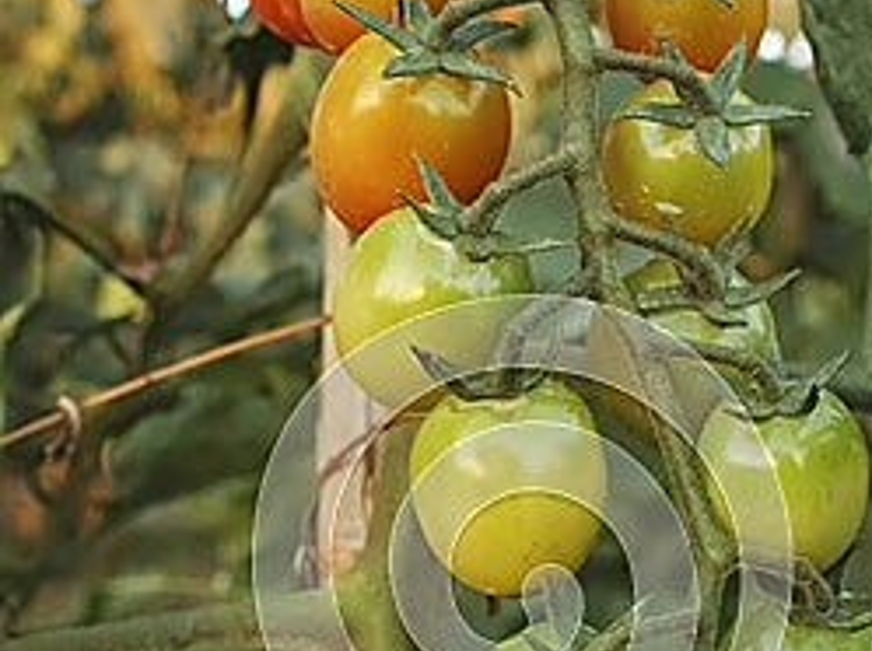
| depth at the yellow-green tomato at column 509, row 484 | 44.1 cm |
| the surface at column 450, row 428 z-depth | 44.6 cm |
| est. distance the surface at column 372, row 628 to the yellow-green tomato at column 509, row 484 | 8.1 cm |
